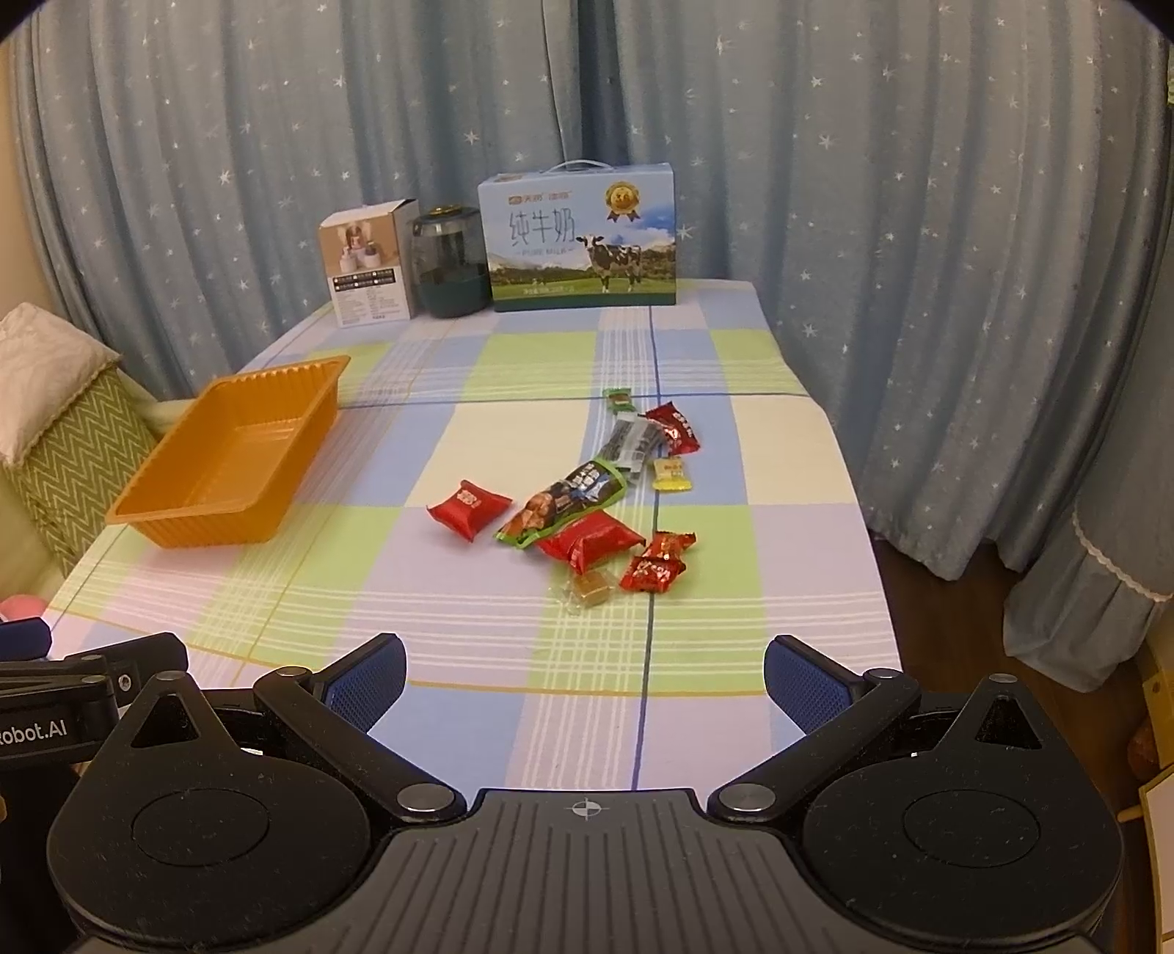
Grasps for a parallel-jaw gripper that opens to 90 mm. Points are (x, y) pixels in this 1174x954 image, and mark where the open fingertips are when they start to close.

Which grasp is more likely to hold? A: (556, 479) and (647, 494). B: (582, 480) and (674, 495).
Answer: A

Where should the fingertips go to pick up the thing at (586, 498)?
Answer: [[557, 471], [643, 498]]

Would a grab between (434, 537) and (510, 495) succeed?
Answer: No

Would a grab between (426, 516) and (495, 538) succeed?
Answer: Yes

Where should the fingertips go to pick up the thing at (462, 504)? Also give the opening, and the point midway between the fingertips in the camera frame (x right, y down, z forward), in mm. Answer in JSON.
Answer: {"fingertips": [[426, 524], [484, 544]], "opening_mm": 58, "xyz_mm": [-102, 20, 420]}

